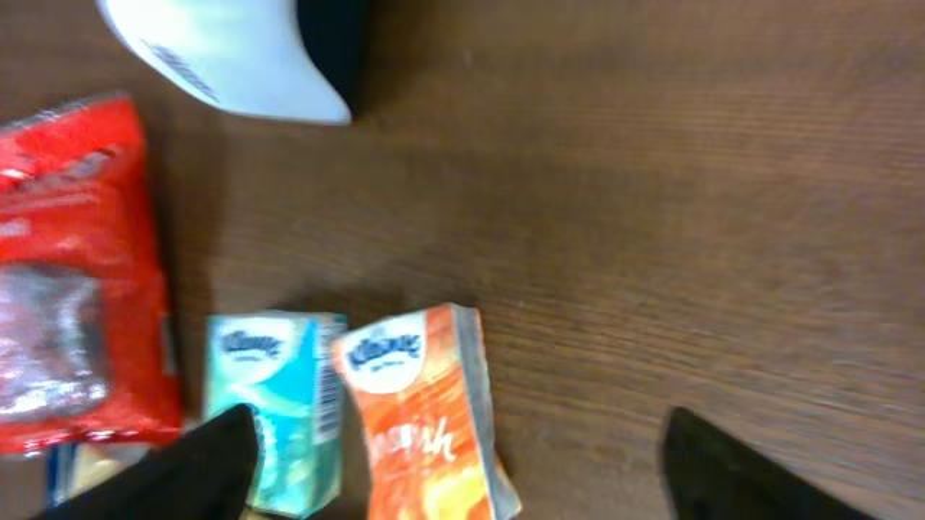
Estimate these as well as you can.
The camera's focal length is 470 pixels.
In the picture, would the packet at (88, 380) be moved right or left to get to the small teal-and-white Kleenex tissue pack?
Right.

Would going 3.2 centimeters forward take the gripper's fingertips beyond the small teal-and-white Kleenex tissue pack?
No.

